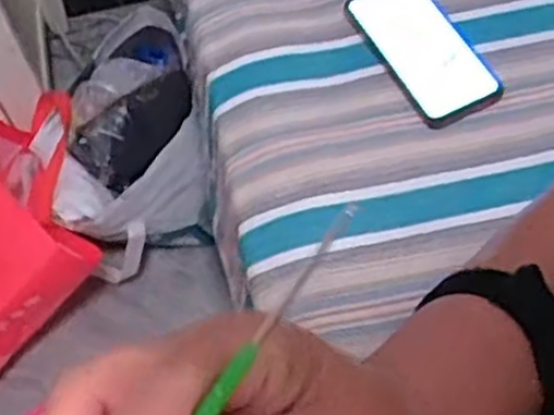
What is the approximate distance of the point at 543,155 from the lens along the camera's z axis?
0.71 meters

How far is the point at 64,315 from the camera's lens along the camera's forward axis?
3.896 feet

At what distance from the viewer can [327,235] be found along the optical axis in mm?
680

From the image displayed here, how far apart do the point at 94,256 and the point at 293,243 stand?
17.92 inches

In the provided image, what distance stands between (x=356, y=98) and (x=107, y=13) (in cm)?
92.6

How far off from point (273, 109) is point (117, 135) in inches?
13.45

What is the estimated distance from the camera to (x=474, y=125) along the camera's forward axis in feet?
2.38

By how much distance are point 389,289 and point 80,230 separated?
0.54 metres

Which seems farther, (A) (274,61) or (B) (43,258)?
(B) (43,258)

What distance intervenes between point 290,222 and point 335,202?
4.2 cm

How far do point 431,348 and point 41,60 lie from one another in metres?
1.29

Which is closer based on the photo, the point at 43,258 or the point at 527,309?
the point at 527,309

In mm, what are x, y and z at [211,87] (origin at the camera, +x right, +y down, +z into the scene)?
(-64, -116, 779)

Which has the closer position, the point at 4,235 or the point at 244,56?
the point at 244,56

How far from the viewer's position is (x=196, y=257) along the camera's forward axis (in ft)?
4.04

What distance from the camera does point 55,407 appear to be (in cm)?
21.2

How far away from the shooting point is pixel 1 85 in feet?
3.55

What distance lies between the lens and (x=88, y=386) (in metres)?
0.22

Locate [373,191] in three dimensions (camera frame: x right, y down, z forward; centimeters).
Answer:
(8.3, -1.4, 69.2)

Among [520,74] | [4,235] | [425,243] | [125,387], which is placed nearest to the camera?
[125,387]

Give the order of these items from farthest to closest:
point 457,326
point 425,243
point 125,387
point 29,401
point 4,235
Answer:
point 29,401, point 4,235, point 425,243, point 457,326, point 125,387

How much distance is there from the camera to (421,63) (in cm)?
76.4

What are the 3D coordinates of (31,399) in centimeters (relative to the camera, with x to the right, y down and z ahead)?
(-35.1, 27.4, 114.6)
